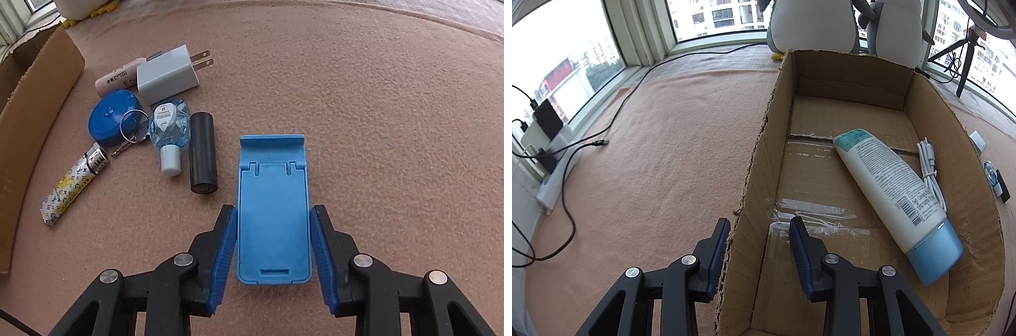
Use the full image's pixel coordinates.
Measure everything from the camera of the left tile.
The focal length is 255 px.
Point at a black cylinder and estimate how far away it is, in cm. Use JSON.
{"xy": [203, 158], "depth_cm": 14.6}
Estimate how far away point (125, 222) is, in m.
0.143
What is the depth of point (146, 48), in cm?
23.1
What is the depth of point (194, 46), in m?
0.222
